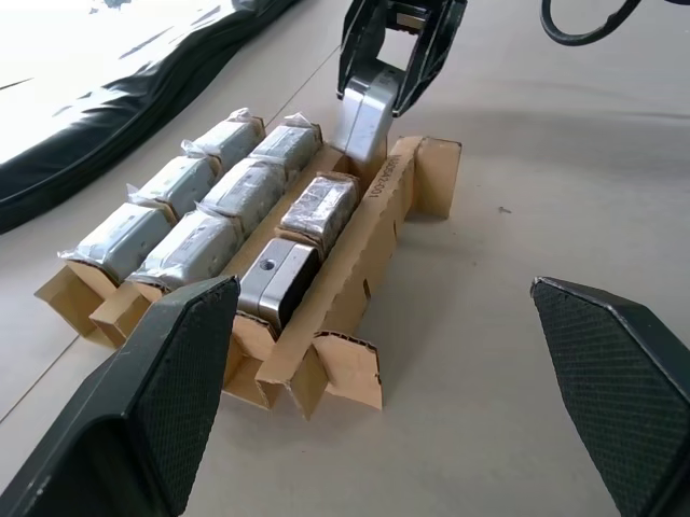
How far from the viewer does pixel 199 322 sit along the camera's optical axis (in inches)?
3.05

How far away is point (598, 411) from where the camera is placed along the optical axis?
76 mm

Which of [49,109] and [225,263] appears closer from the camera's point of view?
[225,263]

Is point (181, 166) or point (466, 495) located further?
point (181, 166)

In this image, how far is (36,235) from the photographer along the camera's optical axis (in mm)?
287

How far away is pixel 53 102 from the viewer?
14.12 inches

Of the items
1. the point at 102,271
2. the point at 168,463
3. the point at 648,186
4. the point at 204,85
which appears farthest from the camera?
the point at 204,85

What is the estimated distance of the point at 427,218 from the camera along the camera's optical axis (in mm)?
264

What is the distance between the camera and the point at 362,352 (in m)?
0.150

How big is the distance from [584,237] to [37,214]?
0.367 meters

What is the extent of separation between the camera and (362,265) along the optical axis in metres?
0.196

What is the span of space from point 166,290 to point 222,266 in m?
0.028

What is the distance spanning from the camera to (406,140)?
0.258 meters

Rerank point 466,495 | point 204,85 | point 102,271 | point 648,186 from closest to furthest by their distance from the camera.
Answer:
point 466,495 → point 102,271 → point 648,186 → point 204,85

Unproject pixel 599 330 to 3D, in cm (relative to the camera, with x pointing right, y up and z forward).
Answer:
(4.5, -1.2, 7.5)

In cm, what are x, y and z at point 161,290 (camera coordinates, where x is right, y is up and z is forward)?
(-7.9, -1.2, 18.0)

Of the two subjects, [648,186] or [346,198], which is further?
[648,186]

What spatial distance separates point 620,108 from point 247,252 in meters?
0.315

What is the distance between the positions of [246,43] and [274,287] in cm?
45.5

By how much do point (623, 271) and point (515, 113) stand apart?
0.177m

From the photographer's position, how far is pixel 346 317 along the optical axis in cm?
18.7

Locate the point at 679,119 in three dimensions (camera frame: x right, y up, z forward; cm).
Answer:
(24.7, 10.6, 31.0)

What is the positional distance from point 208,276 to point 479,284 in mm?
135
